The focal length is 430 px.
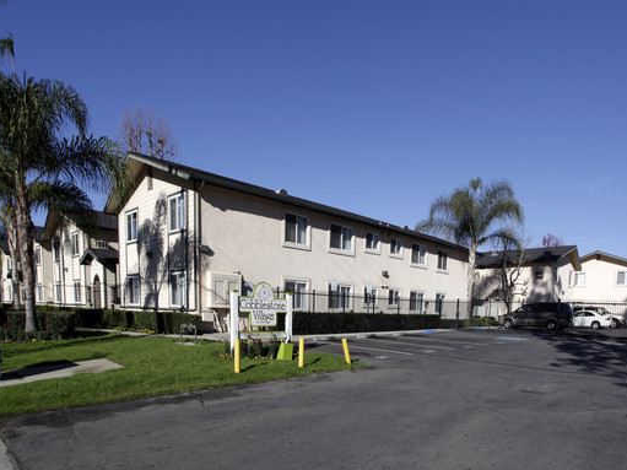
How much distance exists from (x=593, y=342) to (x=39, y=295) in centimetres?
3811

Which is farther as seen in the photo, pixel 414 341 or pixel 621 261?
pixel 621 261

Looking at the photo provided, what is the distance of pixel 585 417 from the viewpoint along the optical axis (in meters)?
6.70

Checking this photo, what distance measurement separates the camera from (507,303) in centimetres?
3313

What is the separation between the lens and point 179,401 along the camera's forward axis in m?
7.36

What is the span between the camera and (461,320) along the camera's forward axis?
94.9 feet

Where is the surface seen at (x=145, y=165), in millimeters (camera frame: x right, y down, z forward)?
(-7899, -3299, 20887)

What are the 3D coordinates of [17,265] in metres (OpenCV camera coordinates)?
(-18.75, 1.96, 28.61)

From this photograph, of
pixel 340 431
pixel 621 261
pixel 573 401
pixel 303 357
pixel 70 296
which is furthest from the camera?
pixel 621 261

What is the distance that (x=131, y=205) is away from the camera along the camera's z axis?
2248 centimetres

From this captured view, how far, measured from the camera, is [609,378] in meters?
10.2

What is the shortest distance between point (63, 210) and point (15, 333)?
455cm

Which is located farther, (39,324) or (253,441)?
(39,324)

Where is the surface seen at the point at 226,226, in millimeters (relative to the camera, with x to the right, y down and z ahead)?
(-3703, -365, 18755)

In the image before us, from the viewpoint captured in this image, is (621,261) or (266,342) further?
(621,261)

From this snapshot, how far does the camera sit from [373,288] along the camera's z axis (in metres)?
25.7

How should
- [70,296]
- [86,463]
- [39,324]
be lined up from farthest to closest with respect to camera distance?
[70,296] > [39,324] > [86,463]

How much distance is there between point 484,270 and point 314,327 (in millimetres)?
24810

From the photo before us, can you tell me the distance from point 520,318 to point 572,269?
1327 cm

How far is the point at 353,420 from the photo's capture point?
6.49m

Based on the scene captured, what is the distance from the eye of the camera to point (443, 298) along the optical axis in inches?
1250

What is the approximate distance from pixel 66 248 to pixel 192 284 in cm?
1735

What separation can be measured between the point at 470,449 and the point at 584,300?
130ft
